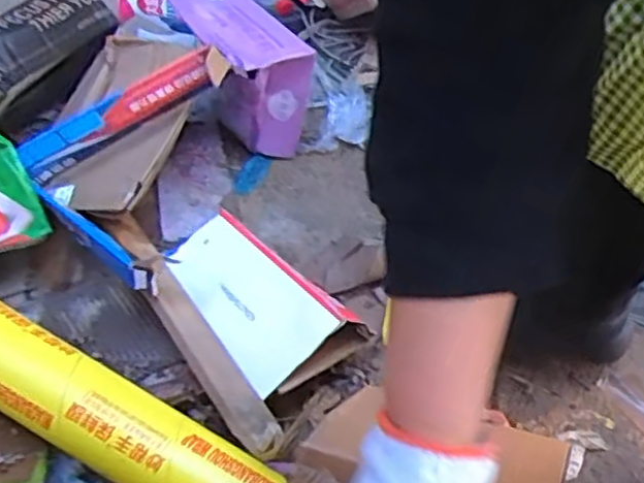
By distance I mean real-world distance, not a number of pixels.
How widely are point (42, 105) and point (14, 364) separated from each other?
550mm

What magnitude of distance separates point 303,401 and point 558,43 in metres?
0.609

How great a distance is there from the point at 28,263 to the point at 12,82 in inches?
9.79

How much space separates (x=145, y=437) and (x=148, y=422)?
15 millimetres

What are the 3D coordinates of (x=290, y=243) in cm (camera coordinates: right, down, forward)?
(-4.2, 0.2, 104.7)

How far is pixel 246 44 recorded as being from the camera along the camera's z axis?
1.052m

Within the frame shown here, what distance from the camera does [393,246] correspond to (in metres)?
0.315

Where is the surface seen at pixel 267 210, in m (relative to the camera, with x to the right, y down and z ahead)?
(-0.077, -0.047, 1.096)

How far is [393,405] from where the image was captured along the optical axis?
321 mm

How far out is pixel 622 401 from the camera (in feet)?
2.711

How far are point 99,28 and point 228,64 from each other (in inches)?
10.41

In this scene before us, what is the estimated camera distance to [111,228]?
94.9 centimetres

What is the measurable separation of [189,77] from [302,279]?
318 mm

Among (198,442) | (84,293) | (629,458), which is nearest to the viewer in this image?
(198,442)

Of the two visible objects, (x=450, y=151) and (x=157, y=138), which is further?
(x=157, y=138)

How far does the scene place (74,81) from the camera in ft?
3.697

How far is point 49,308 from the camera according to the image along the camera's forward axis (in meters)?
0.923

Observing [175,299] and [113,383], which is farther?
[175,299]

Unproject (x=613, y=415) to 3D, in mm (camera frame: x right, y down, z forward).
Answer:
(349, 209, 809)

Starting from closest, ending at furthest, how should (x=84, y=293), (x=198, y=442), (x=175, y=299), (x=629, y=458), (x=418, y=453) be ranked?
(x=418, y=453)
(x=198, y=442)
(x=629, y=458)
(x=175, y=299)
(x=84, y=293)

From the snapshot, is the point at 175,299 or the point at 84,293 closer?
the point at 175,299

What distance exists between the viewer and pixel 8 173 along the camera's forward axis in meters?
0.908

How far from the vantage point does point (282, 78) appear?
1069 mm
